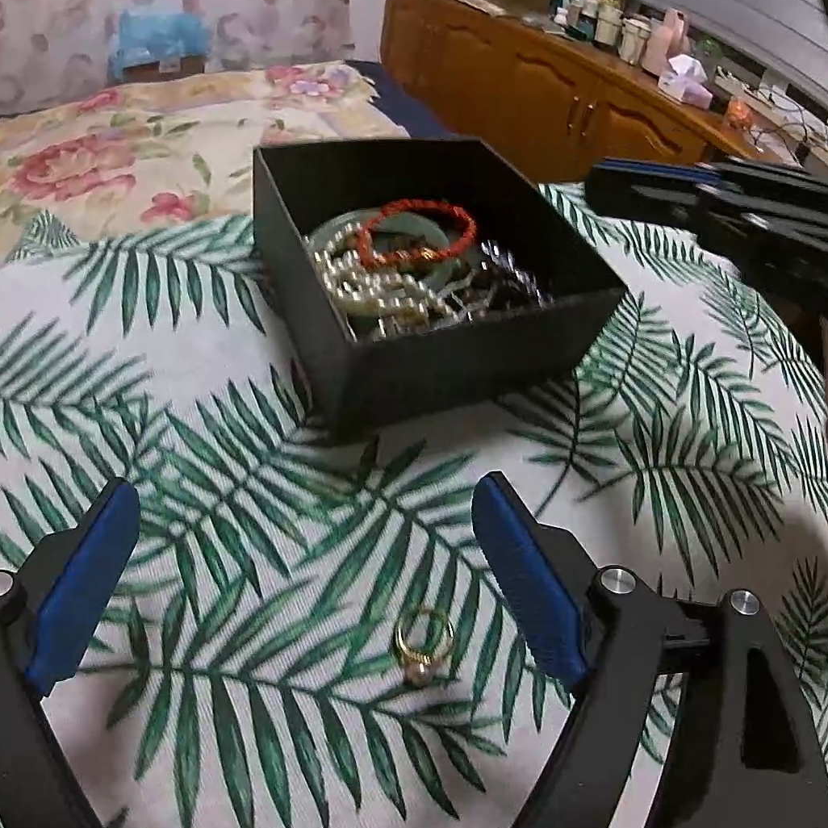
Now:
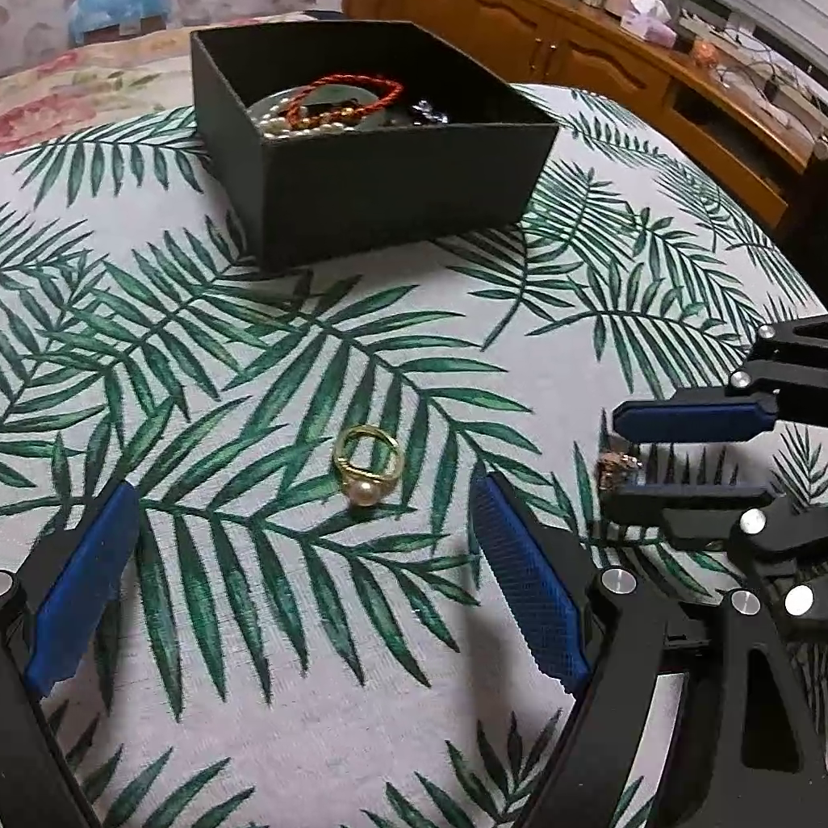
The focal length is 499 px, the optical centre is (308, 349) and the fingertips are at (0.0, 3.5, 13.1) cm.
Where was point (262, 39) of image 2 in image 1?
[328, 162]
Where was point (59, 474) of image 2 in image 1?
[136, 642]
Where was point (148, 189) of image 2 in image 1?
[208, 322]
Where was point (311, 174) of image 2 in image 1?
[392, 365]
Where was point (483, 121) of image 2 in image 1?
[548, 280]
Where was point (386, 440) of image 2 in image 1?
[440, 617]
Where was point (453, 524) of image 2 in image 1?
[491, 691]
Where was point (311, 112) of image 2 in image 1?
[379, 246]
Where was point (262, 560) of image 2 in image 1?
[327, 725]
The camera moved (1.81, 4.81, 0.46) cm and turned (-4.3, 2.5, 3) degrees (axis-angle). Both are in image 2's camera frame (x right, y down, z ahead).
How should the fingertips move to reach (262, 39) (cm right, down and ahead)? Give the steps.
Match in image 1: (328, 162)
Lens distortion: too large to triangulate
Depth: about 21.8 cm
Right of the camera: about -2.3 cm
Down from the camera: about -15.8 cm
Offset = (right, down, depth) - fingertips = (-2.3, -15.8, 21.8) - (0.0, 3.5, 13.1) = (-2.3, -19.3, 8.7) cm
Between the fingers? no
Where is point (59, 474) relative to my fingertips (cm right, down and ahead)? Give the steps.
Match in image 1: (136, 642)
Lens distortion: too large to triangulate
Depth: about 13.1 cm
Right of the camera: about -7.4 cm
Down from the camera: about 3.7 cm
Offset = (right, down, depth) - fingertips = (-7.4, 3.7, 13.1) - (0.0, 3.5, 13.1) = (-7.4, 0.2, 0.0) cm
Between the fingers? no
